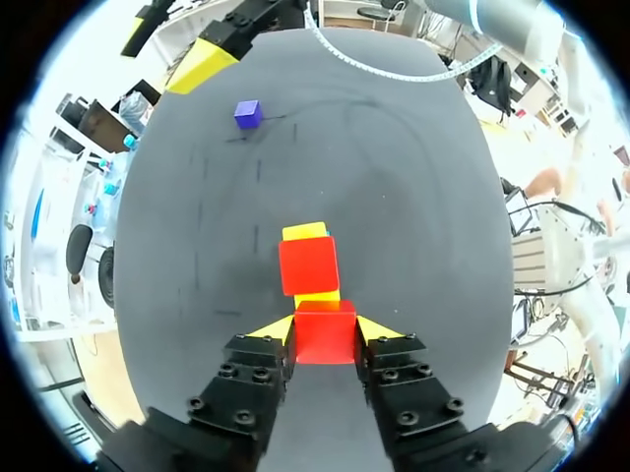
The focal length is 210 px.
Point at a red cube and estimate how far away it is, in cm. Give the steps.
Pixel: (309, 270)
Edges: (281, 269), (336, 263)
Size in pixels = sqrt((336 - 281)**2 + (269 - 263)**2) = 55 px
Real size ~ 3.0 cm
Depth = focal length * real size / size in pixels = 210 * 3.0 / 55 = 11.5 cm
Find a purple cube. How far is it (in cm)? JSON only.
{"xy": [248, 113], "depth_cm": 22.9}
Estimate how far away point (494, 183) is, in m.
0.251
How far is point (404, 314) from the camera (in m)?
0.219
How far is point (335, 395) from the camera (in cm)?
20.2
